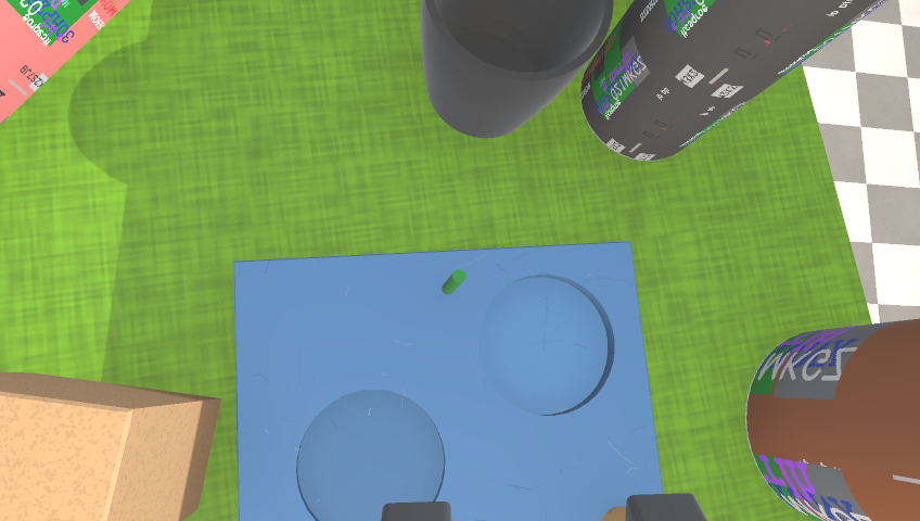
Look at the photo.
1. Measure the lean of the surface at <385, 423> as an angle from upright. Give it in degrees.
90
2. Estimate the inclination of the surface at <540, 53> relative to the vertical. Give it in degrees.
9
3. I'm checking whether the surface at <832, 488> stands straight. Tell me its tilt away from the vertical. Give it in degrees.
0
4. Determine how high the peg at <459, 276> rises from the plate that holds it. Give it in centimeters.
2.9
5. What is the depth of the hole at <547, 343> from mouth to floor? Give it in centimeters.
0.7
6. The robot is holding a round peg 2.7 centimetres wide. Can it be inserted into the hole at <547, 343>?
yes
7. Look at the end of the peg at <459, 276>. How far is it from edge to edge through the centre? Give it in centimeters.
0.4
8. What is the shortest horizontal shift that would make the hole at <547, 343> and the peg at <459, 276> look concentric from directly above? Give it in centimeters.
4.2
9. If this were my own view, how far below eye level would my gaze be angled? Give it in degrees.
76
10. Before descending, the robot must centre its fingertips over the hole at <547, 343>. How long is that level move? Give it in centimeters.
5.3
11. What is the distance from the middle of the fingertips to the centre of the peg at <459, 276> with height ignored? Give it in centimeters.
5.2
